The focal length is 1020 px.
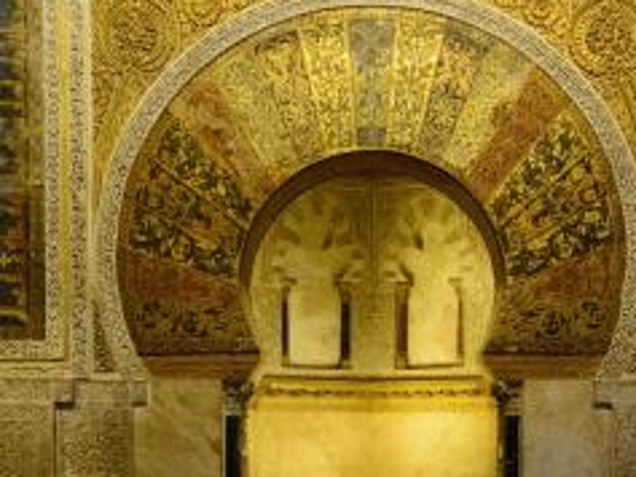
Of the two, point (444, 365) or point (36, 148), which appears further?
point (444, 365)

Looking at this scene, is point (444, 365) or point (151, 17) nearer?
point (151, 17)

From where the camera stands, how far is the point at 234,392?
184 inches

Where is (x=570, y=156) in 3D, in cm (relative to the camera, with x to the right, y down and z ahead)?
(113, -36, 444)

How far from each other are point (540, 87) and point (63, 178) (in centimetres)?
216

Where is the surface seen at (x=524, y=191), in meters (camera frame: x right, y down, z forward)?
(0.92, -0.21, 4.47)

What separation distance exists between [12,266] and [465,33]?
2.27 metres

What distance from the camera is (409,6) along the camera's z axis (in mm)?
4461

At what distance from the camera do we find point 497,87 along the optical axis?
14.6 ft

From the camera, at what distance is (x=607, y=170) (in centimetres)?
443

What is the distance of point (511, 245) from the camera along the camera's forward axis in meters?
4.48

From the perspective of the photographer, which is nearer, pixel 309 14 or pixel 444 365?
pixel 309 14

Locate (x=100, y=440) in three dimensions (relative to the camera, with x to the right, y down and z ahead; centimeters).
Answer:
(-94, 88, 468)

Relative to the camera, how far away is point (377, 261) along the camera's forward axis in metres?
6.73

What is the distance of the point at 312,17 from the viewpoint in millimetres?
4518

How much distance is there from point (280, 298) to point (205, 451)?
7.13 ft

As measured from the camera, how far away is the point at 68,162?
15.2 feet

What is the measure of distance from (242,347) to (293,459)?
2425 mm

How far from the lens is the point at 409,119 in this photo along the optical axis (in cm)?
449

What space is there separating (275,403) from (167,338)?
228 cm

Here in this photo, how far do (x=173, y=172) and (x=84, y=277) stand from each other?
609 mm
